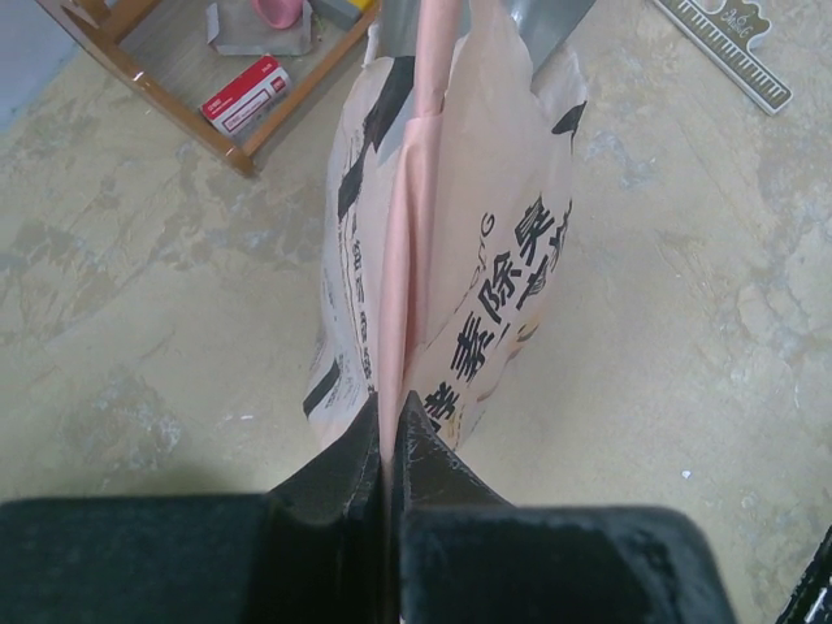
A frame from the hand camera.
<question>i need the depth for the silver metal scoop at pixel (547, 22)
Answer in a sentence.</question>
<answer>The z-distance from the camera to the silver metal scoop at pixel (547, 22) is 7.1 inches.</answer>
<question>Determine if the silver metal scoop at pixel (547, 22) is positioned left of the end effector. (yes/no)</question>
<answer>no</answer>
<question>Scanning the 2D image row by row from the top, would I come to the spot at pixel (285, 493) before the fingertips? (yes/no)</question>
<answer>No.</answer>
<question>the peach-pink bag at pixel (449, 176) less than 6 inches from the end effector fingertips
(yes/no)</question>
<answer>yes</answer>
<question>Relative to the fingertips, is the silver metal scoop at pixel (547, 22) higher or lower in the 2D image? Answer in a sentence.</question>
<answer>The silver metal scoop at pixel (547, 22) is higher in the 2D image.</answer>
